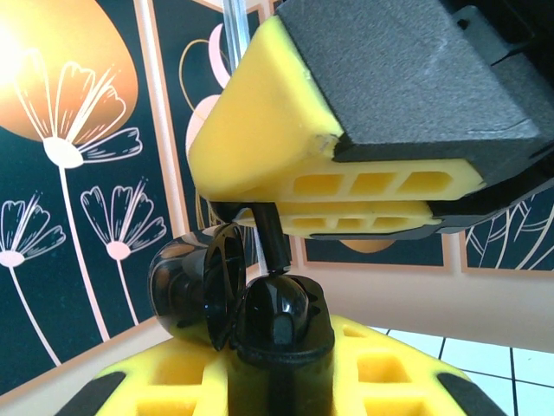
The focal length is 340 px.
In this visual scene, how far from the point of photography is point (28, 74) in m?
0.466

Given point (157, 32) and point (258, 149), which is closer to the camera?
point (258, 149)

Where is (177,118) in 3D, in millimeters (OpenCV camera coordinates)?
(-195, -182, 679)

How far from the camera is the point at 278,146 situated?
0.216 ft

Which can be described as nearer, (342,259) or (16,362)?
(16,362)

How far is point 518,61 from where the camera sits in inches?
2.63

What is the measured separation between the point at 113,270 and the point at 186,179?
0.227 metres

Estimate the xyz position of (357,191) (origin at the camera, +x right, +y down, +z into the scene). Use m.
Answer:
(0.018, -0.004, 0.077)

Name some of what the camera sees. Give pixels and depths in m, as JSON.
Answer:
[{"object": "open black charging case", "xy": [282, 313], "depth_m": 0.063}]

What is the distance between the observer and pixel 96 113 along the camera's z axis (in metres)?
0.543

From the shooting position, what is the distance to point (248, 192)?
0.076 m

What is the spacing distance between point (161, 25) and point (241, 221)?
27.60 inches

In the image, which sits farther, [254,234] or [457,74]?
[254,234]

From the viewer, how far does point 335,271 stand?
808mm

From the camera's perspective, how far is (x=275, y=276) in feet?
0.234

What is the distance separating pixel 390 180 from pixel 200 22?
80.5cm

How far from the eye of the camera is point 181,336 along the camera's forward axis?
0.069 meters

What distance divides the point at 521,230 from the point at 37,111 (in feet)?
2.603
